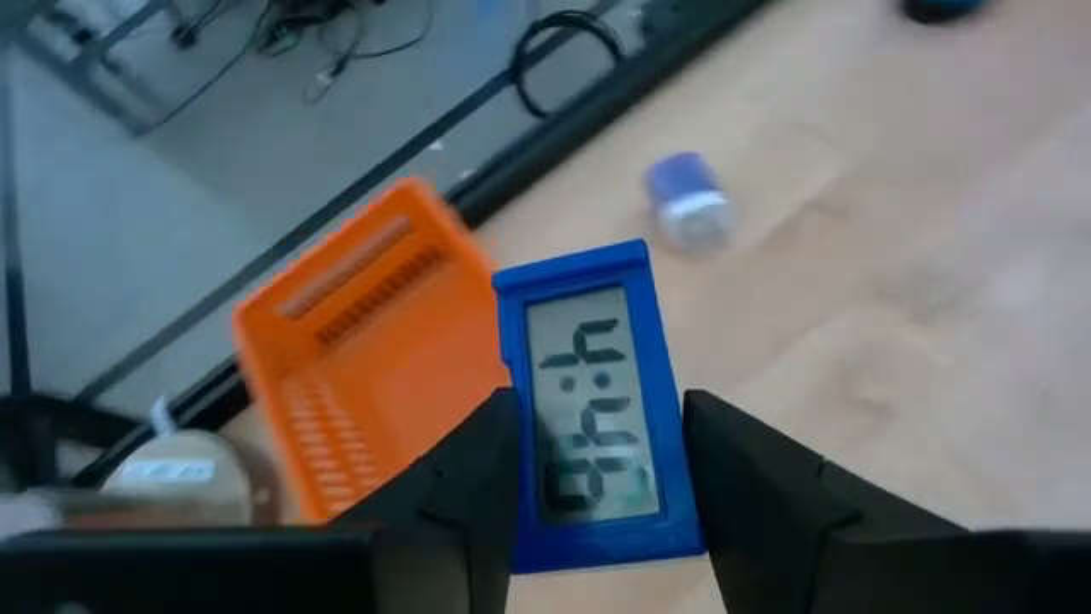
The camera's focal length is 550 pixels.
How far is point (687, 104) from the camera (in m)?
0.311
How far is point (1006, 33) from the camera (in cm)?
27.3
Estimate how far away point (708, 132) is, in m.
0.298
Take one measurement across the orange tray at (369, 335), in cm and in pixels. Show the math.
Physical size ≈ 11.1 cm
Edge pixels: (271, 427), (486, 259)
Apparent size = √((486 − 271)² + (427 − 259)²) = 273 px
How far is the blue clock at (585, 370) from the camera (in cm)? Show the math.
Physical size ≈ 5.5 cm
Edge pixels: (572, 255), (609, 563)
Apparent size = √((609 − 572)² + (563 − 255)²) = 310 px
Distance from the camera = focal length × physical size ÷ apparent size = 550 × 5.5 ÷ 310 = 9.8 cm
